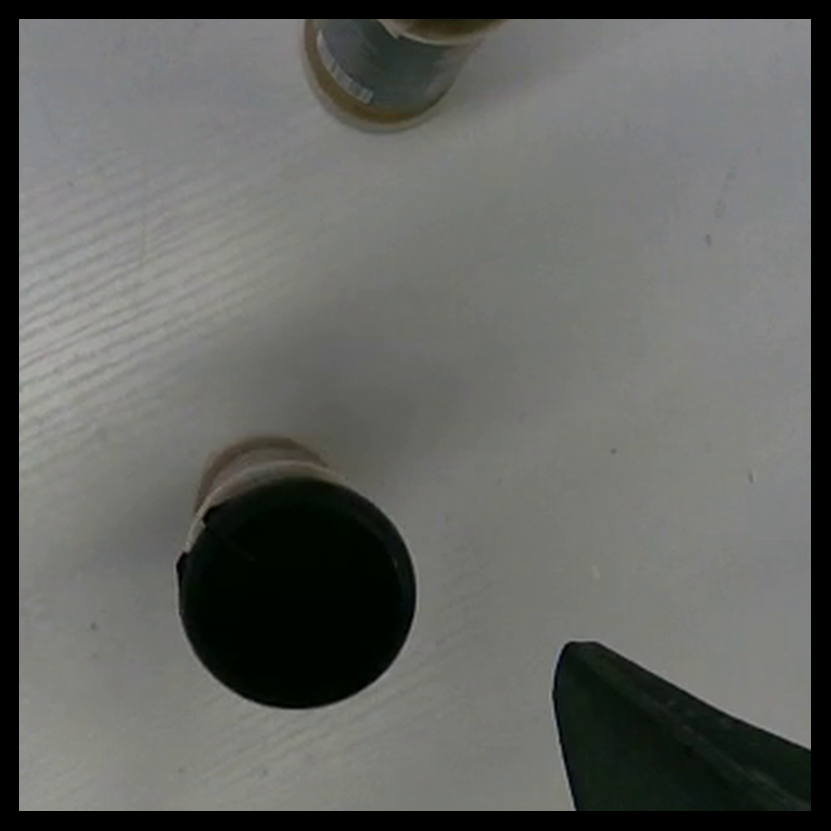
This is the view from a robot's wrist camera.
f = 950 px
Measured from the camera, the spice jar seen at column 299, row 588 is 16 cm away.
